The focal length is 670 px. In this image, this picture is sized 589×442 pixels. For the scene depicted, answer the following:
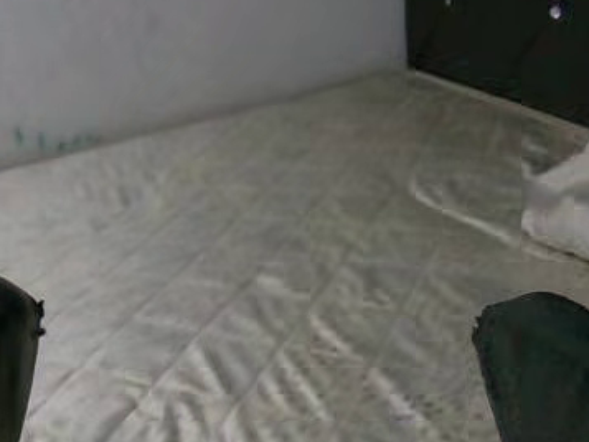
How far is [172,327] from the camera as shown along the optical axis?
29.76 inches

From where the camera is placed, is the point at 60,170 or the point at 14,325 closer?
the point at 14,325

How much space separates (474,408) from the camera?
1.999 ft

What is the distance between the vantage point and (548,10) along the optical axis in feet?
3.819

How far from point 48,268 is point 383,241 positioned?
0.457 metres

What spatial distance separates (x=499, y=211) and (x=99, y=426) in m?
0.594

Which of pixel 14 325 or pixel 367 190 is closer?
pixel 14 325

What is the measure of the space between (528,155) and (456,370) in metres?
0.531

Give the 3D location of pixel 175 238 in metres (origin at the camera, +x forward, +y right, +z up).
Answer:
(0.957, -0.170, -0.025)

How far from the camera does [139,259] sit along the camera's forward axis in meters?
0.910

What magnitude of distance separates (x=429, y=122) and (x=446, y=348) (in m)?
0.644

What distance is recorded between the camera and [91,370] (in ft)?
2.287

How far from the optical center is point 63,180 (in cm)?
120.5

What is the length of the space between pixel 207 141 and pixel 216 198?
0.906 feet

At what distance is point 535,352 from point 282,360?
608 mm

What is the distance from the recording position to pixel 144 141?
1348mm

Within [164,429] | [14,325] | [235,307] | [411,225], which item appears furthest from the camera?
[411,225]

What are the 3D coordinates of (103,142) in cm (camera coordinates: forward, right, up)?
(136.7, -39.3, 16.0)

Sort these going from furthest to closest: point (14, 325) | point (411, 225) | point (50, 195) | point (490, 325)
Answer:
1. point (50, 195)
2. point (411, 225)
3. point (490, 325)
4. point (14, 325)

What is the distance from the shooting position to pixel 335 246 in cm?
89.6

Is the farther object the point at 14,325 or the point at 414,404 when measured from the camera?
the point at 414,404

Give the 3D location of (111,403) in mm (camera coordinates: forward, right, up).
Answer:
(648, -183, -182)

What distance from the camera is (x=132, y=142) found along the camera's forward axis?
4.416 ft
